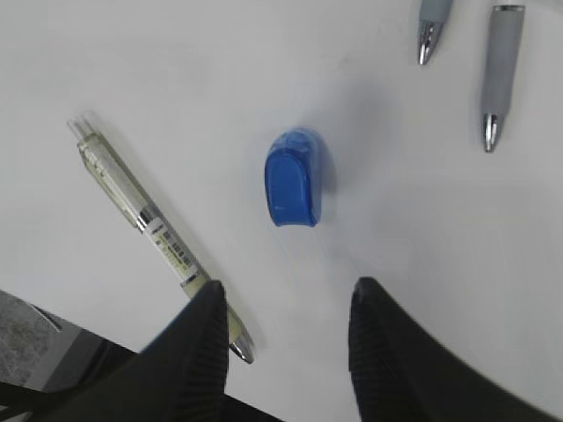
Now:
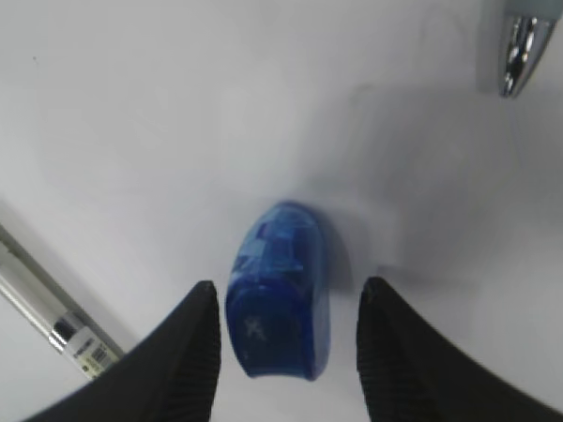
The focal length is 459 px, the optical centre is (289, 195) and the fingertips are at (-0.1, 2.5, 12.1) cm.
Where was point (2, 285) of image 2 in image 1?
[110, 183]
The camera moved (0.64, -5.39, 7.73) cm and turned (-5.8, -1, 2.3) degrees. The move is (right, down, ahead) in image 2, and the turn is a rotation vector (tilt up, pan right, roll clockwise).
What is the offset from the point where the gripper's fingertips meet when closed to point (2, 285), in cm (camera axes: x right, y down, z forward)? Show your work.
In image 1: (110, 183)
Lens distortion: small
Corrected for the turn = (110, 183) rotated by (5.8, 1, -2.3) degrees = (117, 144)
Shift in y = 144 − 285 = -141 px
Pixels from centre = 144 − 195 = -51 px
Depth = (focal length × move down − pixels from centre × move ahead) / shift = (459 × (-5.39) − (-51) × 7.73) / (-141) = (-2474.01 − (-394.23)) / (-141) = -2079.78 / (-141) = 14.8 cm
Right of the camera = (x − centre x) × depth / focal length = (2 − 289) × 14.8 / 459 = -9.3 cm
Down from the camera = (y − centre y) × depth / focal length = (285 − 195) × 14.8 / 459 = 2.9 cm
Offset = (right, down, depth) − fingertips = (-9.3, 2.9, 14.8) − (-0.1, 2.5, 12.1) = (-9.2, 0.4, 2.7) cm
Would the fingertips close on that exact spot? no
